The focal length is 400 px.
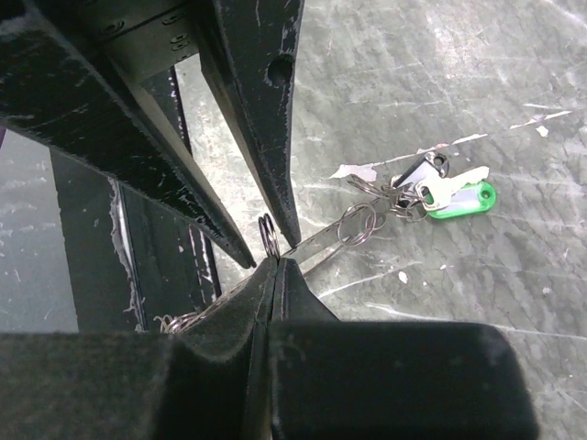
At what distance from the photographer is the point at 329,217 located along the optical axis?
296mm

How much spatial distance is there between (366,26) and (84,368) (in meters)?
0.327

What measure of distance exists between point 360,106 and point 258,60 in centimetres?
22.5

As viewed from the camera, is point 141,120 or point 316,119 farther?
point 316,119

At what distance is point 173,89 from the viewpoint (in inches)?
12.88

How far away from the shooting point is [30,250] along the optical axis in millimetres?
331

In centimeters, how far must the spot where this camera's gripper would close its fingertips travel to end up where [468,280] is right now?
17.9

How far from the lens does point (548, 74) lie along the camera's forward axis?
28.0cm

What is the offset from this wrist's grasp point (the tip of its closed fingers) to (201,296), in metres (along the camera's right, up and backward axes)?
(-0.066, -0.040, -0.156)

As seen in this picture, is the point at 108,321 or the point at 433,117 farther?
the point at 108,321

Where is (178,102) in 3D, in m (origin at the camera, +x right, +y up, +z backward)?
(-0.094, 0.097, -0.326)

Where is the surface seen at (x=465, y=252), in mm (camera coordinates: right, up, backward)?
(120, -23, -277)

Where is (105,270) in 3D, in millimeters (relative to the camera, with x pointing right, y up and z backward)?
(-150, -40, -316)

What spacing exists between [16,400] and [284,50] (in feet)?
0.271

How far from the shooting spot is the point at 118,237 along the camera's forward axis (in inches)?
12.51

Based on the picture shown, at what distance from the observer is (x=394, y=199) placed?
28.8 cm

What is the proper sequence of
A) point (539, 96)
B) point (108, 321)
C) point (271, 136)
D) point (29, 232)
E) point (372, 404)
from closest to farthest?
1. point (372, 404)
2. point (271, 136)
3. point (539, 96)
4. point (108, 321)
5. point (29, 232)

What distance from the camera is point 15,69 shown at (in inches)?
2.39

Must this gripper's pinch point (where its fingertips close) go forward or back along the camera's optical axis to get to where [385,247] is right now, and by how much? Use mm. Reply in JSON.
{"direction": "forward", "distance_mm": 137}

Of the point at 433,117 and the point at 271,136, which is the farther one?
the point at 433,117

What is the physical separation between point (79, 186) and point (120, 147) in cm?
27.5

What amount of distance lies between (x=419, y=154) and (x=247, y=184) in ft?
0.430

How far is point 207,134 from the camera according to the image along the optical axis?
0.319 meters

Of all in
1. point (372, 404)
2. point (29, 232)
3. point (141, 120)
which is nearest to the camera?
point (372, 404)

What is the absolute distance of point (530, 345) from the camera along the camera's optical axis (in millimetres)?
264

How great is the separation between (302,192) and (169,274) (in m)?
0.121

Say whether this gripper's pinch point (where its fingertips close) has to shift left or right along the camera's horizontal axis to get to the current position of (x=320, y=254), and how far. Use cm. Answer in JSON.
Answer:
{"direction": "right", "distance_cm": 2.5}
